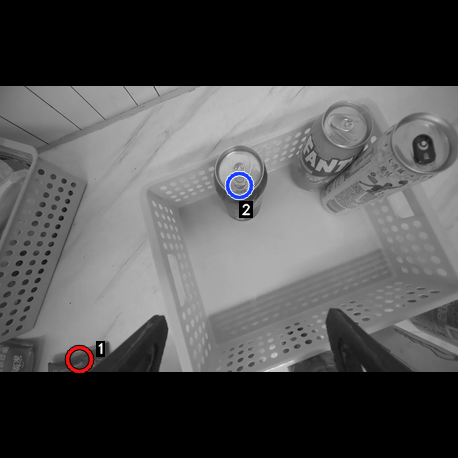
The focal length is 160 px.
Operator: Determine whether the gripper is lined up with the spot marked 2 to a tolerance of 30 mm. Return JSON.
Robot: {"estimate": false}
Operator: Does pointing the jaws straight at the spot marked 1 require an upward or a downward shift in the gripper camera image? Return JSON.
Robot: {"estimate": "down"}
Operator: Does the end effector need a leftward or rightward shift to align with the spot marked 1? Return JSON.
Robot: {"estimate": "left"}
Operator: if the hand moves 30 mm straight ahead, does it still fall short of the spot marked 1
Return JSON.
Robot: {"estimate": true}
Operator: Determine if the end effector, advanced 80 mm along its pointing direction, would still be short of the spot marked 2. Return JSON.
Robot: {"estimate": true}
